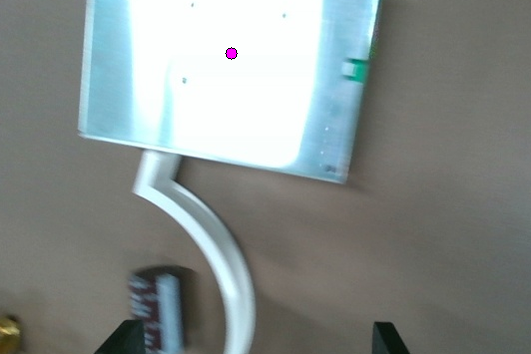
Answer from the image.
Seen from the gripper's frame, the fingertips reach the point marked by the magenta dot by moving 1 cm to the left, 12 cm up and 2 cm forward.
